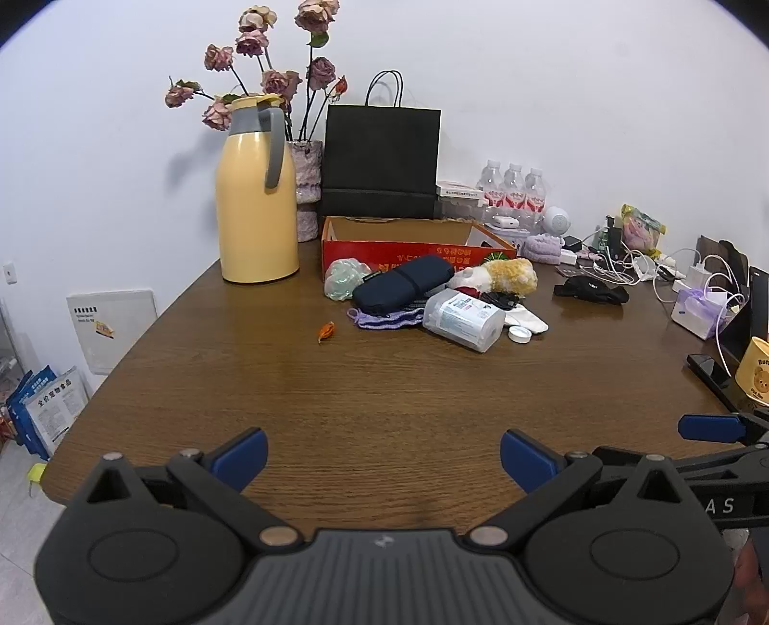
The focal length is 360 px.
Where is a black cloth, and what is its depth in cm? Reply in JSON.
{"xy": [583, 287], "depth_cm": 56.2}
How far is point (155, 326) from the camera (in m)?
0.409
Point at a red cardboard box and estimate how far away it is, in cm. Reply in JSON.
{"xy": [383, 243], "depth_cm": 52.9}
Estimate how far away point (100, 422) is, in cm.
25.1
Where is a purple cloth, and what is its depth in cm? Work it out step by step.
Pixel: (396, 319)
Edge pixels: (350, 319), (422, 318)
Size in pixels = sqrt((422 - 350)^2 + (319 - 318)^2) = 72 px
Actual size ≈ 8.8 cm
Depth = focal length * actual size / size in pixels = 360 * 8.8 / 72 = 44.0 cm
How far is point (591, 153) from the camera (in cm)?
77.3
